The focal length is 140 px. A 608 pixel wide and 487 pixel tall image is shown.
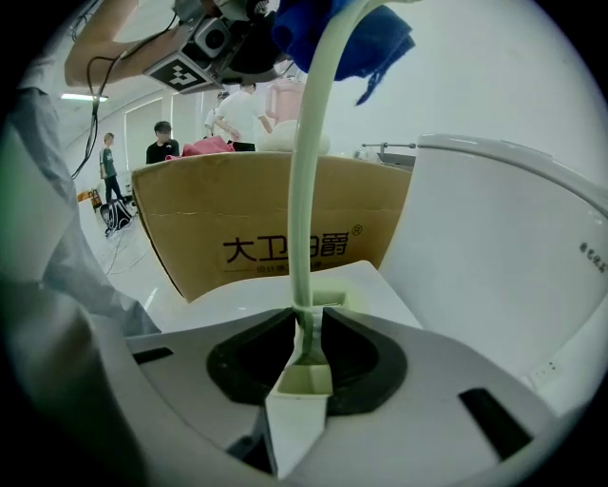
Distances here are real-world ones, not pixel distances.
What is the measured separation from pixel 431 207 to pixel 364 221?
20.0cm

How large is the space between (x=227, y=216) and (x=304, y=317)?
29.2 cm

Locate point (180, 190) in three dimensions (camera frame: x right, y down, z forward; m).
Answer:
(-0.275, -0.108, 0.245)

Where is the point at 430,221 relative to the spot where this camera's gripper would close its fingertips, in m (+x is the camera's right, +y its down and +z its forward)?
(0.219, -0.085, 0.090)

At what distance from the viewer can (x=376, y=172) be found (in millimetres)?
318

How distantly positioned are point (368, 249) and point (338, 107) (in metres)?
1.153

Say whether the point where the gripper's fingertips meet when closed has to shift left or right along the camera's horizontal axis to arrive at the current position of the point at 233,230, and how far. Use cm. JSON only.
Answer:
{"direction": "left", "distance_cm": 16.7}

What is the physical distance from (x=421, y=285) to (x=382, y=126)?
2.240ft

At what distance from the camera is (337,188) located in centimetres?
32.4

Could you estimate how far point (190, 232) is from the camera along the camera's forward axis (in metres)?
0.298

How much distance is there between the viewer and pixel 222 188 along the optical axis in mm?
269

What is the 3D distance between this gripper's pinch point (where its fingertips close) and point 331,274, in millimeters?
188

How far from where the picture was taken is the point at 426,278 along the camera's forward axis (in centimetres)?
20.6

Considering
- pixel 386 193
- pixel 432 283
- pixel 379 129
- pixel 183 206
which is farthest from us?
pixel 379 129

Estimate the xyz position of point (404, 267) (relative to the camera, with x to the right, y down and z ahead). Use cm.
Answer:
(20.3, 5.7, 25.8)

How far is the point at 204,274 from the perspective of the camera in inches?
14.29

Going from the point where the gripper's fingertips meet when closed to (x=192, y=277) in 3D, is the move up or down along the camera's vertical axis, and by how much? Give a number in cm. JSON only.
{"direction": "down", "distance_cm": 5.8}

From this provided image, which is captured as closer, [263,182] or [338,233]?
[263,182]

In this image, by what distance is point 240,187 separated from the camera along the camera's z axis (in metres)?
0.276

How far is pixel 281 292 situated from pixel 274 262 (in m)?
0.150

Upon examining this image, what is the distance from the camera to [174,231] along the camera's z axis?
0.934 feet

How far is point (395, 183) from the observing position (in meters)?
0.341

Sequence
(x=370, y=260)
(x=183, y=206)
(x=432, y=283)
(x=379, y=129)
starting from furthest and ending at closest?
(x=379, y=129)
(x=370, y=260)
(x=183, y=206)
(x=432, y=283)

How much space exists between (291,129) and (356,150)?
0.245 meters

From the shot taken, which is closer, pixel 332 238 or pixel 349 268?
pixel 349 268

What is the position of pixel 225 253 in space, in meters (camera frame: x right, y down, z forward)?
(-0.210, 0.035, 0.347)
